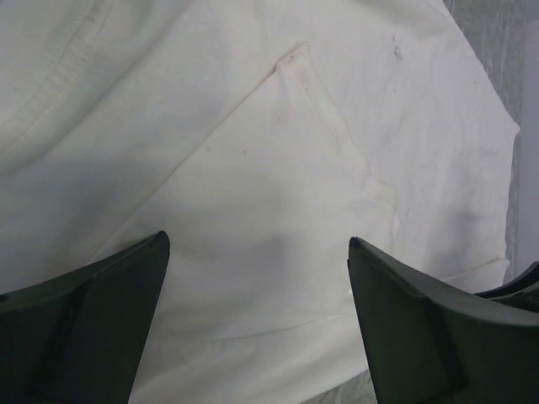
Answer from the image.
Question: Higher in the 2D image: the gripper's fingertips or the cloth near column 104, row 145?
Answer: the cloth near column 104, row 145

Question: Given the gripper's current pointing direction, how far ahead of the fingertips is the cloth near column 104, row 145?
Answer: 23 mm

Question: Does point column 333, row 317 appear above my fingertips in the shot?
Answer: no

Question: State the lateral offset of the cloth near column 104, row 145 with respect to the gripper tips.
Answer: left 62 mm

